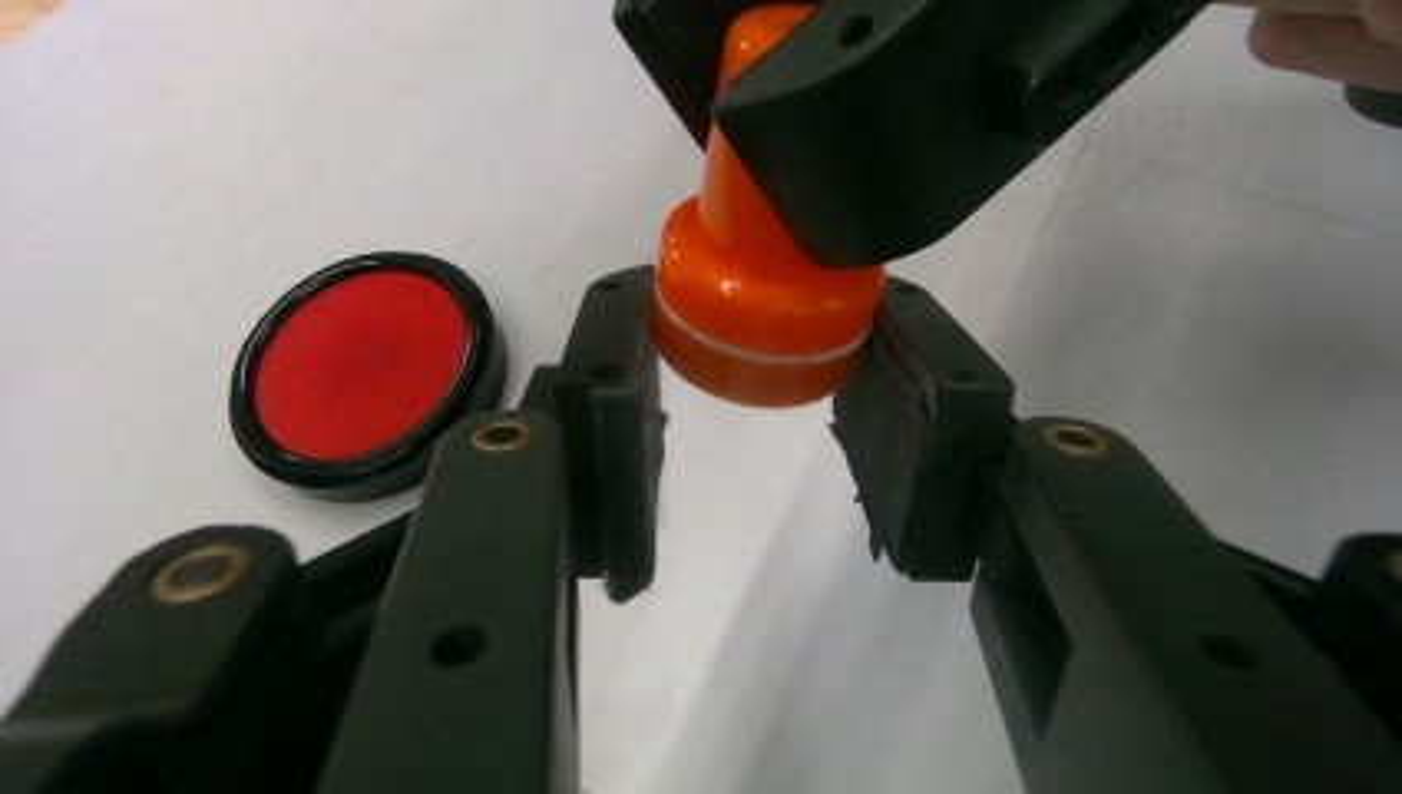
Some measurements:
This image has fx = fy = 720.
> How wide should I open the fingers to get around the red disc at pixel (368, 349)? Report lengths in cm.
5.5 cm.
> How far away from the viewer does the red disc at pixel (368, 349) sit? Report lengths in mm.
183 mm.
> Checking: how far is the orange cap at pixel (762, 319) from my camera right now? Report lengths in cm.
7.5 cm.
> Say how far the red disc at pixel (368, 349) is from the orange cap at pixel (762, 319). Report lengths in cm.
14.1 cm.
